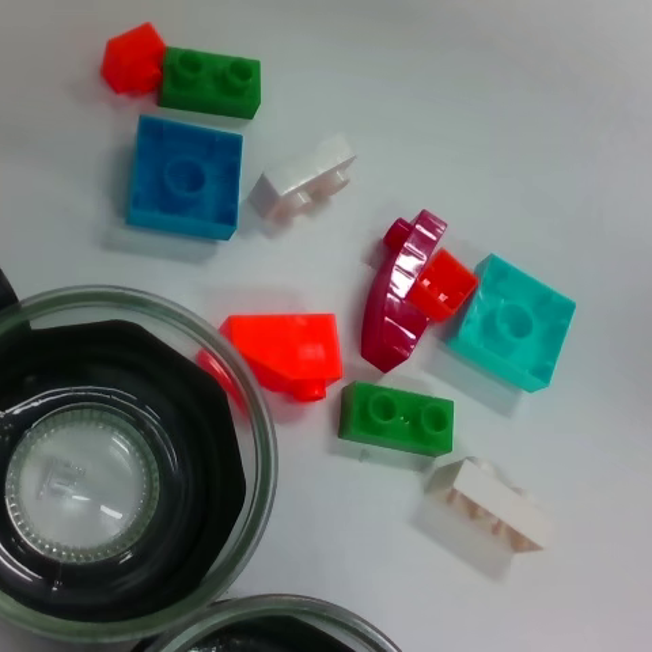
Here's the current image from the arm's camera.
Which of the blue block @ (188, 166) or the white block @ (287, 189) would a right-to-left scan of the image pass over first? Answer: The white block
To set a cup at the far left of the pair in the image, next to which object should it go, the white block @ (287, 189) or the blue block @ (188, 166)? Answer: The blue block
